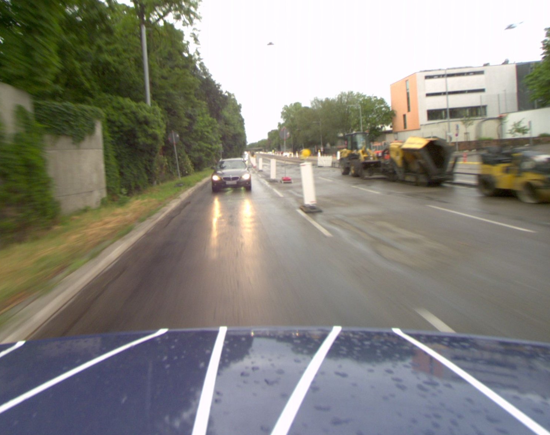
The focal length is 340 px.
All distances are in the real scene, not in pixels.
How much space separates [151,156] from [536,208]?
1525 cm

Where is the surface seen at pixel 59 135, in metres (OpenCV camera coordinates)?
(-6.91, -2.54, 9.59)

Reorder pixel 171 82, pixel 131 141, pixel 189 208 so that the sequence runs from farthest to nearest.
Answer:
1. pixel 171 82
2. pixel 131 141
3. pixel 189 208

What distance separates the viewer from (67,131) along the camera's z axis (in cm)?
977

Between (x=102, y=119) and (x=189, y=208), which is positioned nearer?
(x=189, y=208)

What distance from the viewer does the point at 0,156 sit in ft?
21.0

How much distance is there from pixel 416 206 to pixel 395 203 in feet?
2.18

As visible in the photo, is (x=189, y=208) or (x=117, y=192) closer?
(x=189, y=208)

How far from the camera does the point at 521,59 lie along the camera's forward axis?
200 feet

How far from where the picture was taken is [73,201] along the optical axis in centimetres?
1038

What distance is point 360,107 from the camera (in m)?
71.9

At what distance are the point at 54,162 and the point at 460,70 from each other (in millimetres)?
68504

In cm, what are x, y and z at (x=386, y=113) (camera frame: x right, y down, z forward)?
(2225, -2163, 7094)

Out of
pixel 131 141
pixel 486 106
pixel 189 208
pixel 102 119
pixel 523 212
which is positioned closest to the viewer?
pixel 523 212

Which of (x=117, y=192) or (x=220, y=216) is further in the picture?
(x=117, y=192)

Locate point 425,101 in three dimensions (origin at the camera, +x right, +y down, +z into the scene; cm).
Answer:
(2594, -2066, 6155)

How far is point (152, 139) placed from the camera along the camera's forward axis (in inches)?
583

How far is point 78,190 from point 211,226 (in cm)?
575

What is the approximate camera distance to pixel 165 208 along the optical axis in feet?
32.4

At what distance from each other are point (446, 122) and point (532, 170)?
50.9m

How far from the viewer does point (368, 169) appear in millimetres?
19182

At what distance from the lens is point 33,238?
721 centimetres

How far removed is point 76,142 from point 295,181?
36.7ft
